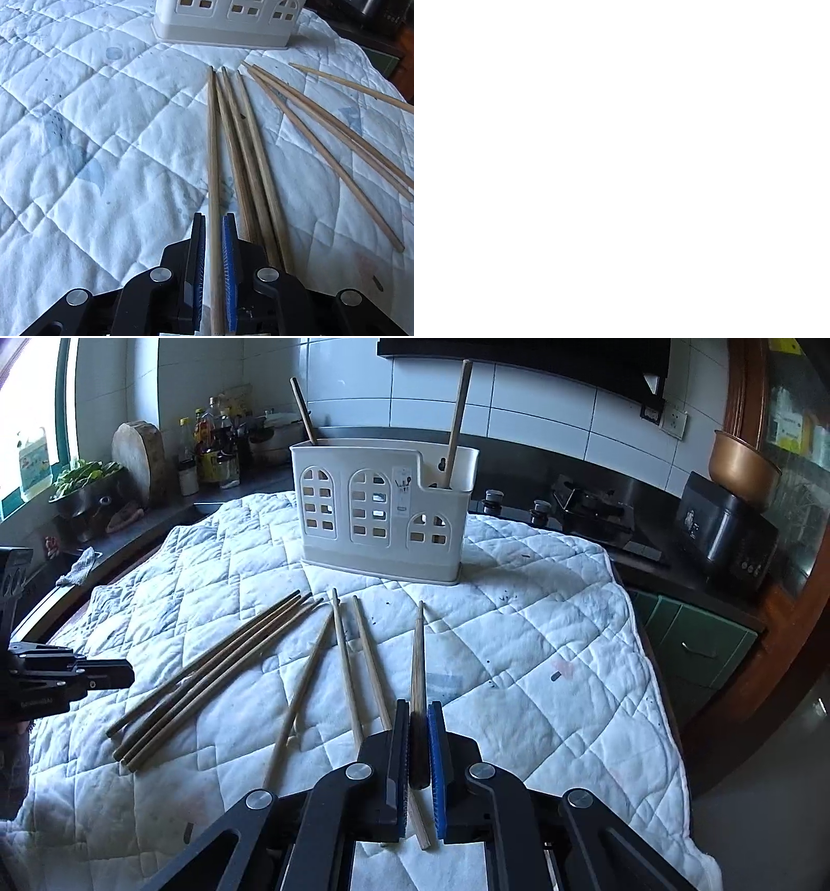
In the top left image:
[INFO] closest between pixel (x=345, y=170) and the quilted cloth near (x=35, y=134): the quilted cloth near (x=35, y=134)
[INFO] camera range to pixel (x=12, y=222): 5.1 inches
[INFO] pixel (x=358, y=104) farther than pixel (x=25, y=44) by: 2.9 inches
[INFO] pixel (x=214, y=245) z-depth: 5.9 inches
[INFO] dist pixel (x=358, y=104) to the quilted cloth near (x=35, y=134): 14.4 inches
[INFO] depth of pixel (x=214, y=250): 5.8 inches
